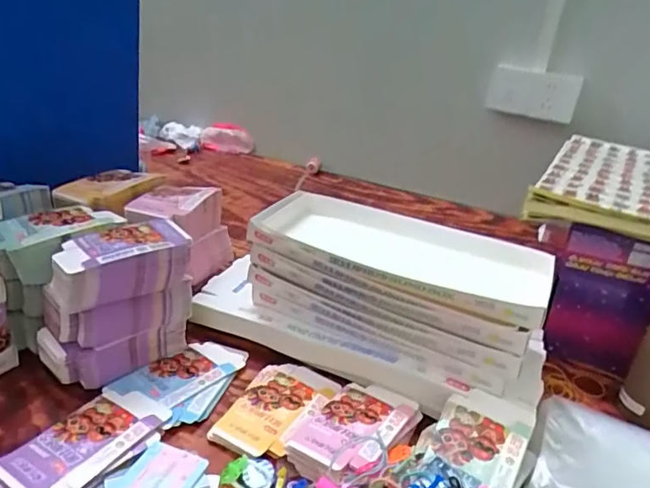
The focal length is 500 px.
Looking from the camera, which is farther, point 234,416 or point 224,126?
point 224,126

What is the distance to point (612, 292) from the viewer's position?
659 mm

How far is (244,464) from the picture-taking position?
0.500m

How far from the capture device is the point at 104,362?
1.889ft

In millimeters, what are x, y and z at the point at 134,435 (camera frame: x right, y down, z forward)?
(-194, 194, 510)

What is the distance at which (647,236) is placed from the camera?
58.2 centimetres

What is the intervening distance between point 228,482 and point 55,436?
180 millimetres

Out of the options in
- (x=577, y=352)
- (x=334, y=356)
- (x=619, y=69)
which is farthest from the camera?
(x=619, y=69)

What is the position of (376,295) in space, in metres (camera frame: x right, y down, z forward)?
(0.058, 0.059, 0.571)

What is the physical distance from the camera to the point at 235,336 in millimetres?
674

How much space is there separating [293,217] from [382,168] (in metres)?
0.603

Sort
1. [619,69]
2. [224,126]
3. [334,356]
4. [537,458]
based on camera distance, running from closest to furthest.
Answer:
[537,458], [334,356], [619,69], [224,126]

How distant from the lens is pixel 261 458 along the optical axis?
51.2 cm

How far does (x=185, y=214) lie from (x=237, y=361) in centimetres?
20.8

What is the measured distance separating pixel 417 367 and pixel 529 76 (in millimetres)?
756

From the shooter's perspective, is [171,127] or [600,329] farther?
[171,127]

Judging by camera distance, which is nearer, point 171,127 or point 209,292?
point 209,292

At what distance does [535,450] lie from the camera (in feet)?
1.702

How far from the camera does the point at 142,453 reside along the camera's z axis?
0.499 m

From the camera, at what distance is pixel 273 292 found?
2.144 ft

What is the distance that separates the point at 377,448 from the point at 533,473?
0.156m

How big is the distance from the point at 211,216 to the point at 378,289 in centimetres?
30.6

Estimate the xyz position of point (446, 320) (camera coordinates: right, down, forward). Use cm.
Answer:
(13.2, 8.4, 54.8)
